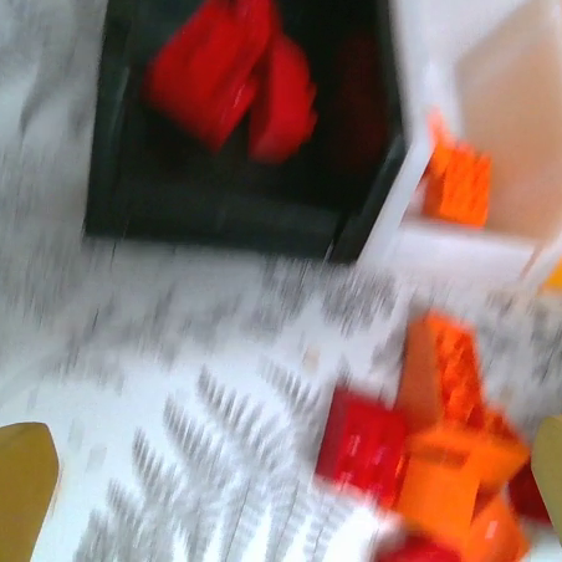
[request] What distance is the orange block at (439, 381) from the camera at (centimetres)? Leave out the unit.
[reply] 23.4
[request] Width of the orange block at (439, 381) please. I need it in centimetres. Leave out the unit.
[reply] 3.9
